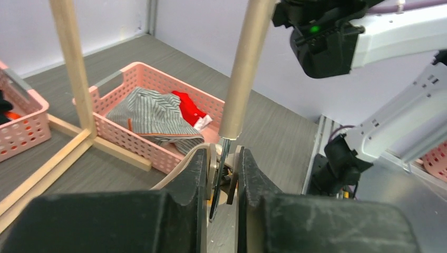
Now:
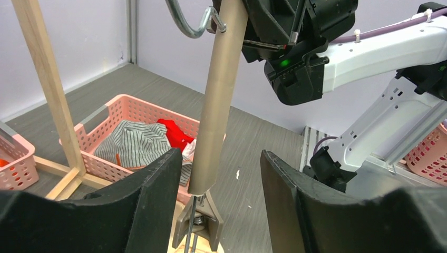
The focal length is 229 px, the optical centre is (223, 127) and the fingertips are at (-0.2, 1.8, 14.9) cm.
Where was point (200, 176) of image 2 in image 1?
[232, 122]
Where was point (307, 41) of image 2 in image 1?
[342, 8]
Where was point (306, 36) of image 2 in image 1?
[342, 2]
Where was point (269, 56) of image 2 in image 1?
[298, 20]
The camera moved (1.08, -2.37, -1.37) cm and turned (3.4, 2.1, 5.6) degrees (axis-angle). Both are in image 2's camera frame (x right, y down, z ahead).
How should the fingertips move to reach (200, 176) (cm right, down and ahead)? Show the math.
Same point in image 1: (232, 122)
Lens distortion: small
With the camera's turn undone = (232, 122) rotated by (-3.4, -2.1, -5.6) degrees = (224, 135)
Disparity in y = 135 - 176 = -41 px
Pixels from centre = 135 - 127 = 8 px
Depth = (focal length * move down - pixels from centre * move ahead) / disparity = (229 * (-2.37) - 8 * (-1.37)) / (-41) = (-542.73 - (-10.96)) / (-41) = -531.77 / (-41) = 13.0 cm
Right of the camera = (x - centre x) * depth / focal length = (200 - 223) * 13.0 / 229 = -1.3 cm
Down from the camera = (y - centre y) * depth / focal length = (176 - 127) * 13.0 / 229 = 2.8 cm
Offset = (right, down, depth) - fingertips = (-1.3, 2.8, 13.0) - (-0.2, 1.8, 14.9) = (-1.1, 1.0, -1.9) cm
If I closed now, would that point be between the fingertips? yes
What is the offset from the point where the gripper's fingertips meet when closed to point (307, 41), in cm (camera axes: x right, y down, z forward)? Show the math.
Same point in image 1: (342, 8)
Lens distortion: small
With the camera's turn undone = (342, 8) rotated by (-3.4, -2.1, -5.6) degrees = (317, 17)
Disparity in y = 17 - 41 = -24 px
Pixels from centre = 17 - 127 = -110 px
Depth = (focal length * move down - pixels from centre * move ahead) / disparity = (229 * (-2.37) - (-110) * (-1.37)) / (-24) = (-542.73 - 150.7) / (-24) = -693.43 / (-24) = 28.9 cm
Right of the camera: about 10.8 cm
Down from the camera: about -11.0 cm
Offset = (right, down, depth) - fingertips = (10.8, -11.0, 28.9) - (-0.2, 1.8, 14.9) = (11.0, -12.8, 14.0) cm
If I closed now, would that point be between the fingertips? no
